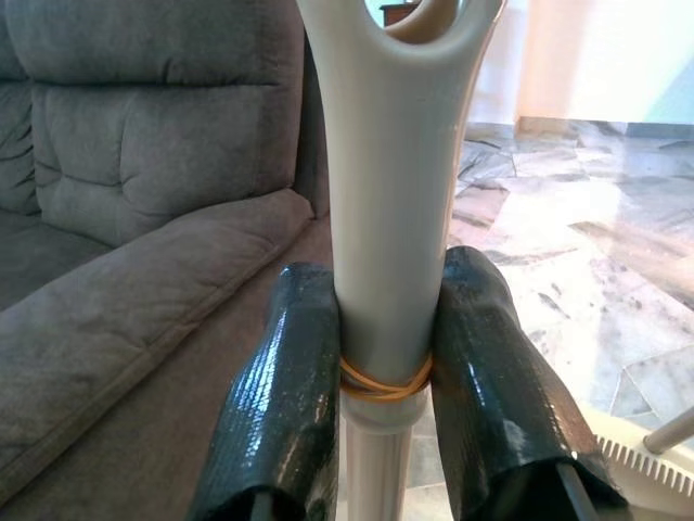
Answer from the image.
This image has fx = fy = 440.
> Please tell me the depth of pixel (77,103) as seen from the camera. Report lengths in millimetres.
The camera is 914 millimetres from pixel (77,103).
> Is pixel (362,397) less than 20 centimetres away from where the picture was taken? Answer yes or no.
Yes.
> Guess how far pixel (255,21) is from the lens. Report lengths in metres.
Its depth is about 0.679 metres.
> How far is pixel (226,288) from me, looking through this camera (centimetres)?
Pixel (226,288) sits about 63.9 centimetres away.
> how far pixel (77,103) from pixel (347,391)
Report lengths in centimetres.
Approximately 105.9 centimetres.
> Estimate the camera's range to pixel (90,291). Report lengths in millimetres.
Around 571 millimetres.
